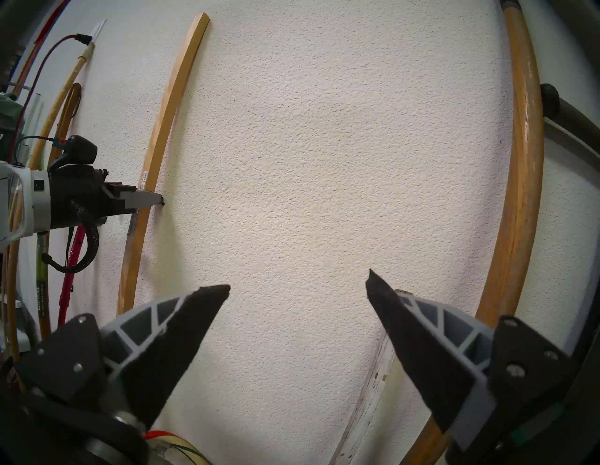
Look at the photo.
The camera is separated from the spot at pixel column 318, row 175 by 0.295 m.
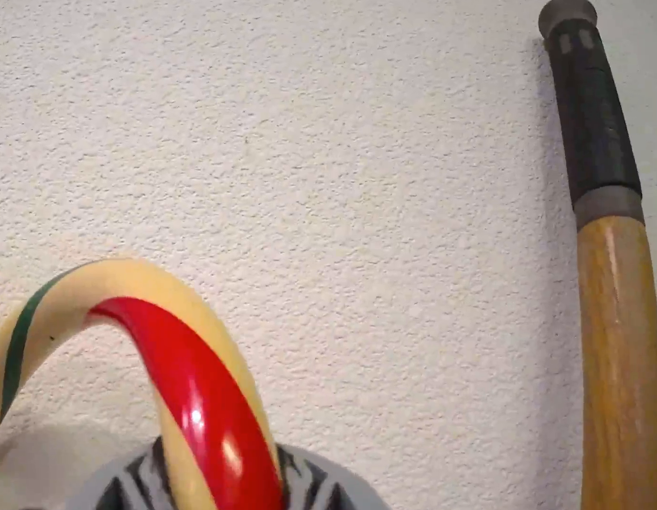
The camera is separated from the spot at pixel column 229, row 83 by 0.280 m.
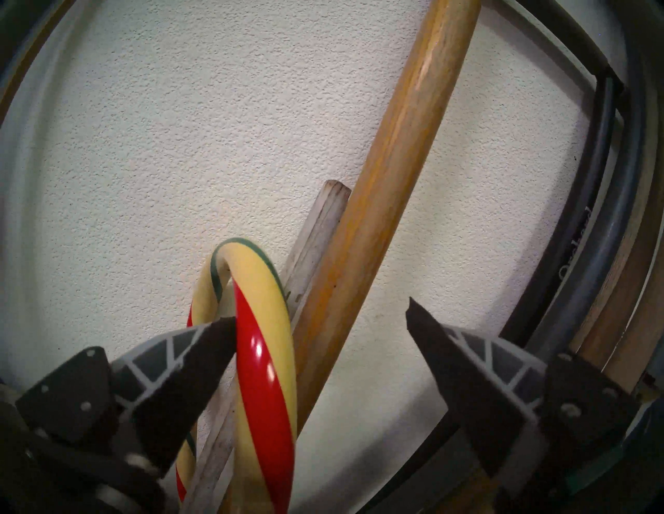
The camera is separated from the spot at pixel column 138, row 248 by 0.221 m.
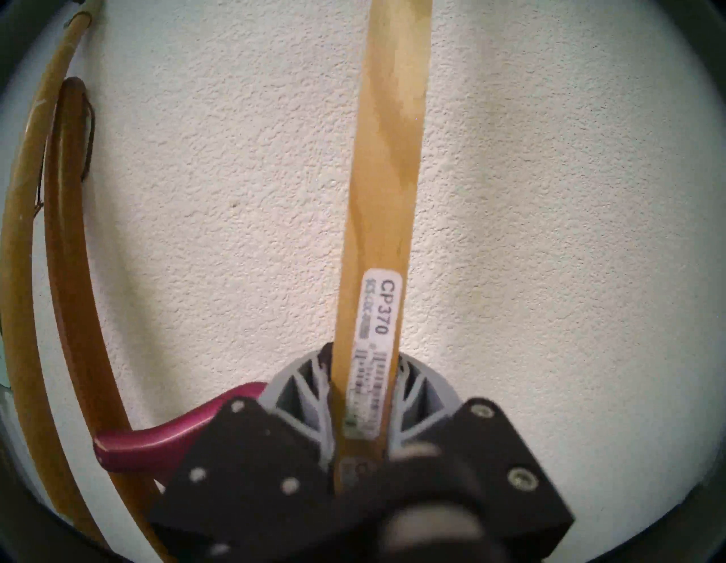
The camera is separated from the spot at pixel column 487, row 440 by 0.065 m.
